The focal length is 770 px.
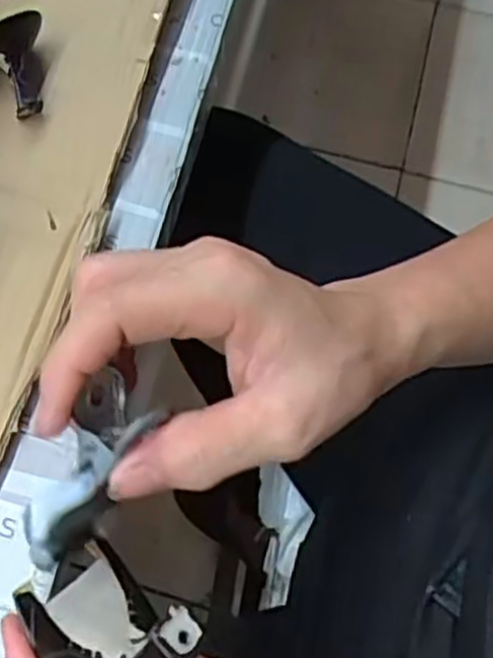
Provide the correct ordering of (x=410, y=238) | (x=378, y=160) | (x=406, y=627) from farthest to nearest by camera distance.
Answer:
(x=378, y=160) > (x=410, y=238) > (x=406, y=627)

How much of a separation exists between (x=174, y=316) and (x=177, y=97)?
237 millimetres

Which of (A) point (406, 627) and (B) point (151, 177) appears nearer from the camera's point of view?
(A) point (406, 627)

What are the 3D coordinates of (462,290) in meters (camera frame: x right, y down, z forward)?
(0.085, -0.016, 0.320)

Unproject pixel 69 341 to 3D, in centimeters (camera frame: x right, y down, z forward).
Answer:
(-5.7, 0.4, 24.0)

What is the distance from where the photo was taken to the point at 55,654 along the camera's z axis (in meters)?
0.256

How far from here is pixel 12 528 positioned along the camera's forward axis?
1.169 feet

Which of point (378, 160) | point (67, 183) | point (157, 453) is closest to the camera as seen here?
point (157, 453)

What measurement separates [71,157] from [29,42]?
69mm

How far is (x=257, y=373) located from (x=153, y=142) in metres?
0.218

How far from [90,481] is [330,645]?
0.184 m

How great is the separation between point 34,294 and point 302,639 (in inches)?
8.61

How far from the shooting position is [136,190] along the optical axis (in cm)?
42.0

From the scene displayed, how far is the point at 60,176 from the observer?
405 mm

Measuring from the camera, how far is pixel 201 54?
0.452m

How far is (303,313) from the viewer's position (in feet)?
0.865

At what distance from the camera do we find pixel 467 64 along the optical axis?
1500 mm

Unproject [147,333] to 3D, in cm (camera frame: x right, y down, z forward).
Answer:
(-3.2, 0.1, 24.5)

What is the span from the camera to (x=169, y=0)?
17.46 inches

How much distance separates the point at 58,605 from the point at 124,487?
54mm

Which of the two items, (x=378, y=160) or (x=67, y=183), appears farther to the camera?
(x=378, y=160)

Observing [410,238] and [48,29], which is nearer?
[48,29]

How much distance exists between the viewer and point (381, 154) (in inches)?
56.77
